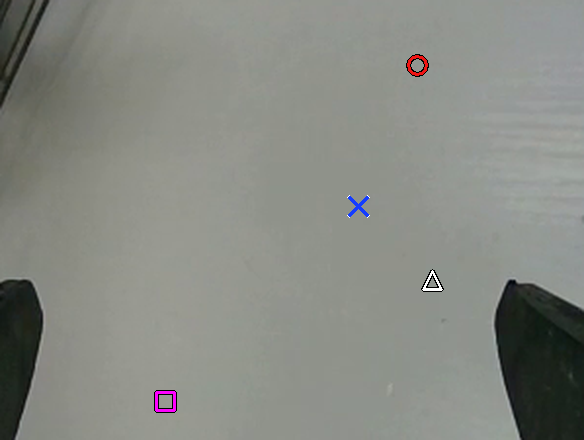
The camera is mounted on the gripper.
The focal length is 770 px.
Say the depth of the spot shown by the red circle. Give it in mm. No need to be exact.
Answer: Measured from the camera, the spot shown by the red circle is 288 millimeters away.
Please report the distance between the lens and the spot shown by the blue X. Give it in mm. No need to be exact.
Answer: Looking through the camera, the spot shown by the blue X is about 304 millimeters away.
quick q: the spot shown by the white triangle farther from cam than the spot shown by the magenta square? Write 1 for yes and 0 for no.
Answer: 0
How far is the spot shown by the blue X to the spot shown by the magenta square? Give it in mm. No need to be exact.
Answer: The distance from the spot shown by the blue X to the spot shown by the magenta square is 151 millimeters.
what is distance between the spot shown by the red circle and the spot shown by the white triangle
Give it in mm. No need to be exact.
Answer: Going straight from the spot shown by the red circle to the spot shown by the white triangle covers 80 millimeters.
